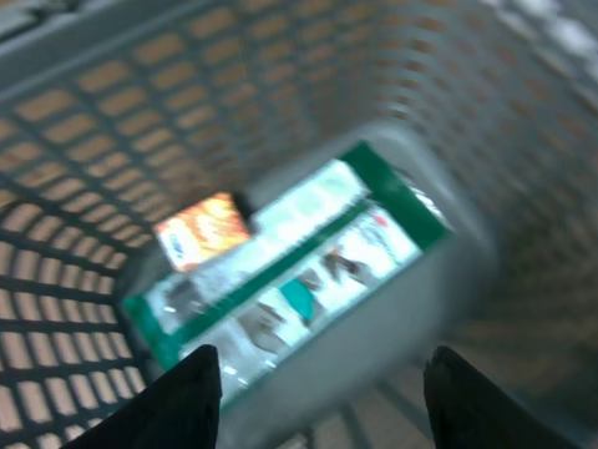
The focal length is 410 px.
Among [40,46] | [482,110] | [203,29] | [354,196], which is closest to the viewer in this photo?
[40,46]

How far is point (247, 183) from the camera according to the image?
0.417 meters

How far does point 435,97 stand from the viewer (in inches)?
14.47

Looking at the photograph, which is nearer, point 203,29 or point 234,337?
point 203,29

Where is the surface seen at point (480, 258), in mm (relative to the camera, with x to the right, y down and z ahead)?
(179, 34, 389)

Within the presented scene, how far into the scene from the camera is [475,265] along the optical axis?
387 millimetres

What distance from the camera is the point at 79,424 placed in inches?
10.84

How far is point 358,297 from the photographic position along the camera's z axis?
15.19 inches

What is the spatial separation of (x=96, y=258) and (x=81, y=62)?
19.6cm

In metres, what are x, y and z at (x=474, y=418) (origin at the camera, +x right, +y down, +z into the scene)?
(0.030, 0.033, 0.067)

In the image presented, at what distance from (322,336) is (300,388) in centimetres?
5.0

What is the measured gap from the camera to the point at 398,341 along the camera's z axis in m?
0.370

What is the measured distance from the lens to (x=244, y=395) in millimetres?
368

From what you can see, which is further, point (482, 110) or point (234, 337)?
point (234, 337)

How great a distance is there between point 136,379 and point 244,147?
8.90 inches

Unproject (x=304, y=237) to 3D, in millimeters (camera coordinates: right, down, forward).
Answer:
(6, 13, 410)

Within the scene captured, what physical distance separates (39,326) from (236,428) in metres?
0.181

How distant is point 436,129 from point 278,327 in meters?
0.247

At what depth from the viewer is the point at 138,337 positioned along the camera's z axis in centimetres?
39.0

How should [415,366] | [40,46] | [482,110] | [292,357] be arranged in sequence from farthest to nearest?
[292,357] > [415,366] > [482,110] > [40,46]

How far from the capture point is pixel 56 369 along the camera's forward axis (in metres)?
0.285

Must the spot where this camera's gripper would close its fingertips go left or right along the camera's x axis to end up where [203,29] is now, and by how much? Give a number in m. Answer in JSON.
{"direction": "left", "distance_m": 0.062}

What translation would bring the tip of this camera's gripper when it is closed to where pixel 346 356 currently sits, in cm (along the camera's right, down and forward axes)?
(4.0, 8.7, 27.6)

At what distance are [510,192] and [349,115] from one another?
0.173m

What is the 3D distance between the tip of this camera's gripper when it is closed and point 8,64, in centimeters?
22.1

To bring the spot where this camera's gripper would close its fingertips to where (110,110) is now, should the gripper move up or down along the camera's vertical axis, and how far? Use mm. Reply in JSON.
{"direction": "up", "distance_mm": 106}

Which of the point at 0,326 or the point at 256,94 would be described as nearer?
the point at 0,326
